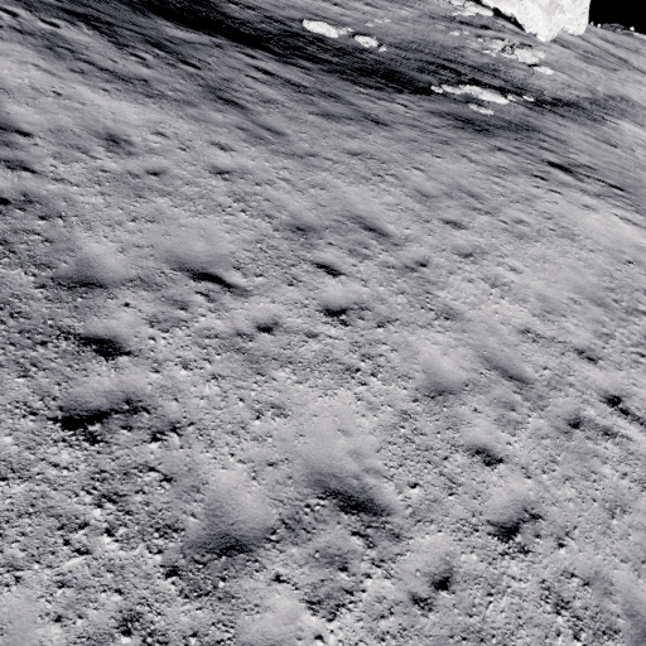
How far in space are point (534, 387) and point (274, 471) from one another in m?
5.33

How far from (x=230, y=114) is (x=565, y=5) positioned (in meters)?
48.0

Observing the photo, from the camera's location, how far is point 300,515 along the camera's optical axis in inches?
201

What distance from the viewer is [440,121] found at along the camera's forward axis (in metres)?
14.5

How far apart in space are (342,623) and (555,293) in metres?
8.47

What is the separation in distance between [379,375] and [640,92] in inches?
1606

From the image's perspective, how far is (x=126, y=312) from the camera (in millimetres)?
5790

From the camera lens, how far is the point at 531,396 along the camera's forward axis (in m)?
7.74

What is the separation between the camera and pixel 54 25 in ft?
33.3

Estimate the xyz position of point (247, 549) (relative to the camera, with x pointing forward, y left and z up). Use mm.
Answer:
(4682, 871, -2567)

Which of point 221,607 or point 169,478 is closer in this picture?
point 221,607

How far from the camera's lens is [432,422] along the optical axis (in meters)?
6.61

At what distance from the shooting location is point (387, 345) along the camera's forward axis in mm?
7202

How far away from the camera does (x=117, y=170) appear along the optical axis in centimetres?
745

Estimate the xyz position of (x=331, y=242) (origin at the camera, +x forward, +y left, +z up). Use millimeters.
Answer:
(8317, -145, 1673)

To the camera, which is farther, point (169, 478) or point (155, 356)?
point (155, 356)

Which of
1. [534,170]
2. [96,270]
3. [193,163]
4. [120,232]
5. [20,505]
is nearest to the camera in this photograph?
[20,505]

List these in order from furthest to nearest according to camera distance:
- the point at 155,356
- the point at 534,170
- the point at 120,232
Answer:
the point at 534,170 > the point at 120,232 > the point at 155,356

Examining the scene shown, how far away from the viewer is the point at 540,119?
18.8m

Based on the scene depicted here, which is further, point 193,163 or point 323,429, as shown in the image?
point 193,163

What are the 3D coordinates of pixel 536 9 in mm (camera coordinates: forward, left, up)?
(32170, -17037, 25166)

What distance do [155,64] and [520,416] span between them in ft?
41.1

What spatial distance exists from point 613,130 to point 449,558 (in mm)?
24807
